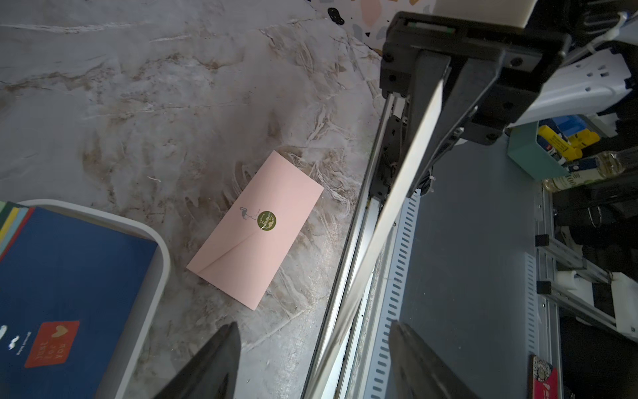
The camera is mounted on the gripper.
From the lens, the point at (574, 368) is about 532 millimetres away.
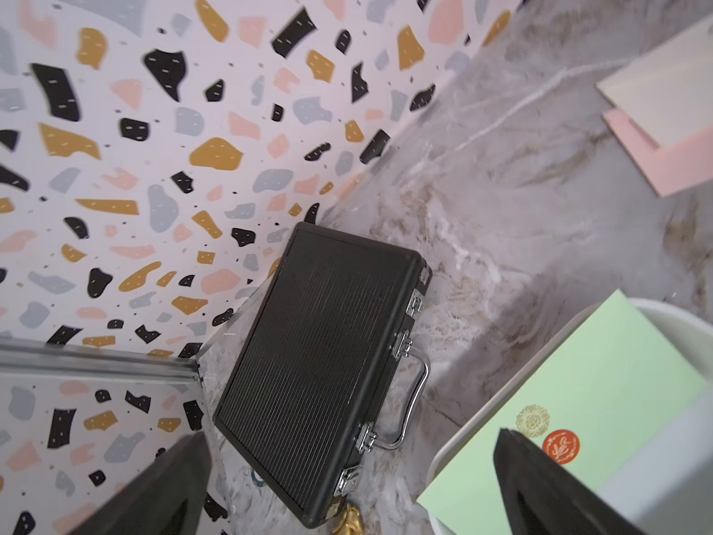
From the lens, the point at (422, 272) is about 339 millimetres away.
